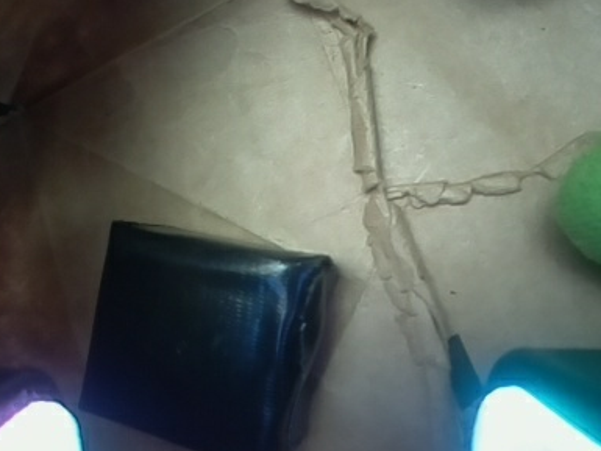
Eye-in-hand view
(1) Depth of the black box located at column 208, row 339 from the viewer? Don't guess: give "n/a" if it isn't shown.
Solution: 9.7 centimeters
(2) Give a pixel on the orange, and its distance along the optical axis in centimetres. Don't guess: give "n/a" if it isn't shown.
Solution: n/a
